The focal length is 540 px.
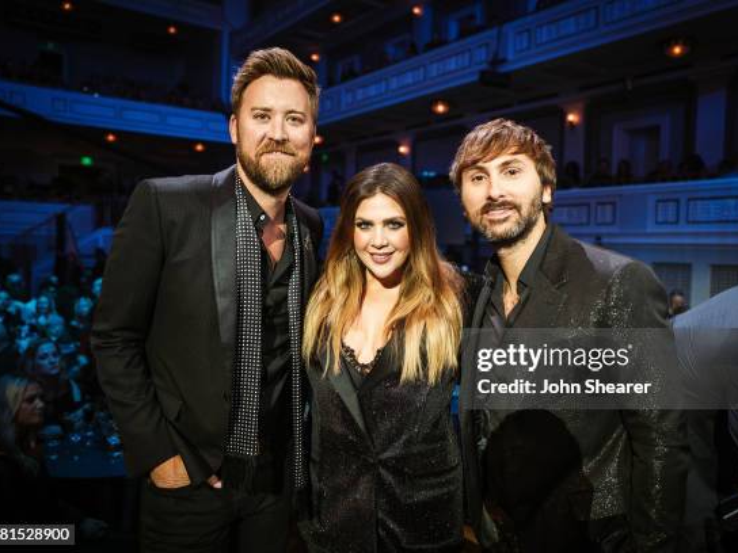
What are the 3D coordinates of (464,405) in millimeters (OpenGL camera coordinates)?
(314, -425, -1758)

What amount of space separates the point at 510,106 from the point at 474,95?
958mm

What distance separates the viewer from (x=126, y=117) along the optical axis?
15.9 m

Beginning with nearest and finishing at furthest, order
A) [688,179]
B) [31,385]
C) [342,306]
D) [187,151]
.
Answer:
[342,306]
[31,385]
[688,179]
[187,151]

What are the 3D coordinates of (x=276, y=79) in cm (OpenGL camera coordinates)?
(-30, 63, -174)

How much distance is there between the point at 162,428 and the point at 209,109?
17536 millimetres

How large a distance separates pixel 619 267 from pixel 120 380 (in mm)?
1497

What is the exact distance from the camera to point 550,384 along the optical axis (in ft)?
5.40

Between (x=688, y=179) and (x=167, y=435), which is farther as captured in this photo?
(x=688, y=179)

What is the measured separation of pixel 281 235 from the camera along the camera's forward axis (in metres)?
1.92

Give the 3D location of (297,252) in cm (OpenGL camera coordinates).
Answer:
(-25, 8, -192)

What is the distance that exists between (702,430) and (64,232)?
13.0 meters

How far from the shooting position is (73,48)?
19225mm

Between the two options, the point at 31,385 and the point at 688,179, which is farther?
the point at 688,179

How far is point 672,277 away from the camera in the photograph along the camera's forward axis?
29.7ft

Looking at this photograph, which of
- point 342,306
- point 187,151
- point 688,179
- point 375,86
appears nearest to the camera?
point 342,306

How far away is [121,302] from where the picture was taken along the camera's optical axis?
1588mm

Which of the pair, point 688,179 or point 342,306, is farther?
point 688,179

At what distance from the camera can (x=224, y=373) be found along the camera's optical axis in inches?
64.2

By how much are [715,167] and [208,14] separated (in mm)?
16714

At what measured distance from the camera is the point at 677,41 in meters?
8.37

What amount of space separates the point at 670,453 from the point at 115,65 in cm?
2268

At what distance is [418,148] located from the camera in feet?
51.3
